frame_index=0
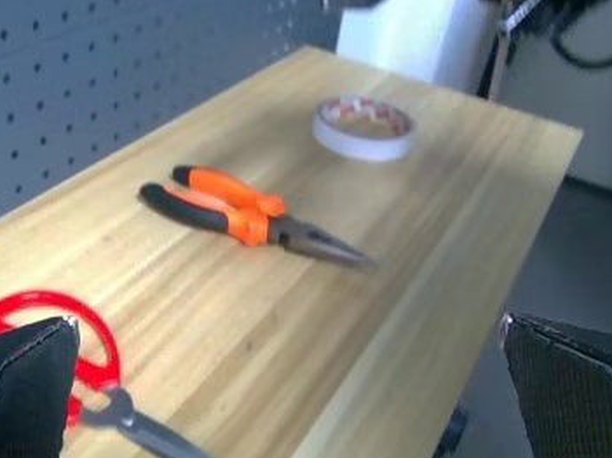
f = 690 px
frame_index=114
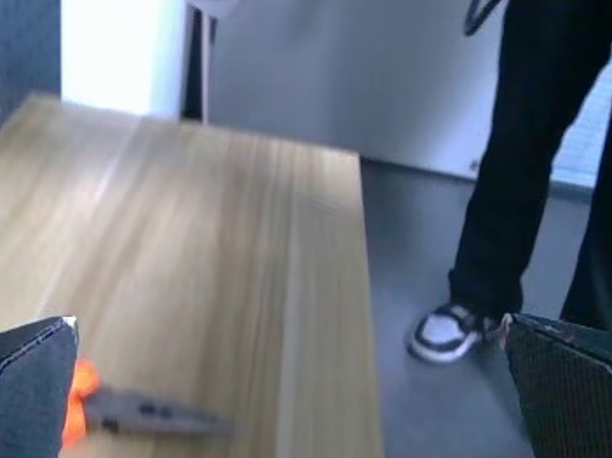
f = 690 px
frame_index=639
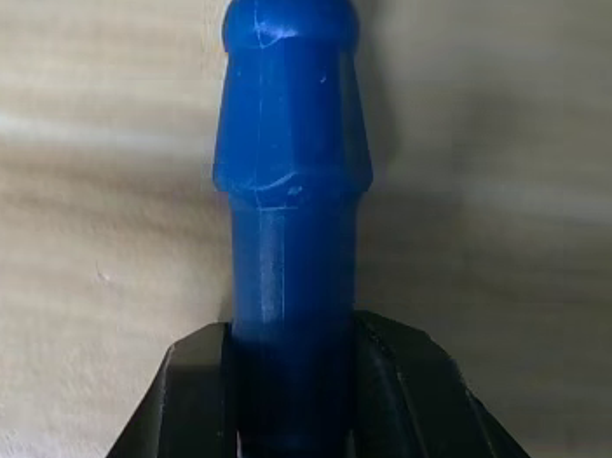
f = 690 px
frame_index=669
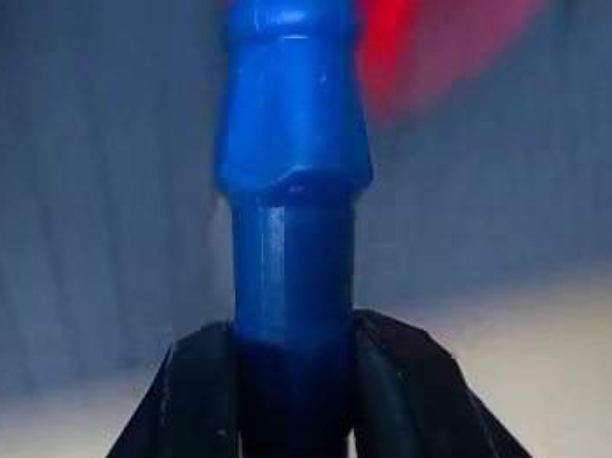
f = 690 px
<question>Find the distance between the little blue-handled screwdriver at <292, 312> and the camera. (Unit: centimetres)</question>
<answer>8.8 cm.</answer>
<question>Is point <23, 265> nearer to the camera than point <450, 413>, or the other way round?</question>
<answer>Point <450, 413>.</answer>
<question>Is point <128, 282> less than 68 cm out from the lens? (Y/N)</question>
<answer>Y.</answer>
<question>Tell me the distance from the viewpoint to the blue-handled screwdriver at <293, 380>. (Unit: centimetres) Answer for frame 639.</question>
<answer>8.7 cm.</answer>
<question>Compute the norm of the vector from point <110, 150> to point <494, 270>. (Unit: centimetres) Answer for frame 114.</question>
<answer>92.9 cm.</answer>
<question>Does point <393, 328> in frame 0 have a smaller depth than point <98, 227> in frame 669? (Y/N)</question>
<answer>N.</answer>
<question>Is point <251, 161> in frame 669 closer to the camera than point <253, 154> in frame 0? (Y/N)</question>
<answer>Y.</answer>
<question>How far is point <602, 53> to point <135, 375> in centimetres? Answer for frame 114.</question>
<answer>98.3 cm.</answer>
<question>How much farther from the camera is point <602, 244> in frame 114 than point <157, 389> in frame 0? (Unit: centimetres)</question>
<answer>75.9 cm.</answer>
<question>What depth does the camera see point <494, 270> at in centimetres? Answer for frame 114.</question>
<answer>129.9 cm.</answer>
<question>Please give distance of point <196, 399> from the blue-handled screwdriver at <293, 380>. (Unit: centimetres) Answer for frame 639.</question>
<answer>1.9 cm.</answer>
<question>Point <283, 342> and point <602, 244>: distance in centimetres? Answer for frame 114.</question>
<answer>83.2 cm.</answer>
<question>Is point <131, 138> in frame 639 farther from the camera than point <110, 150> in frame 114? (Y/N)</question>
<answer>N.</answer>
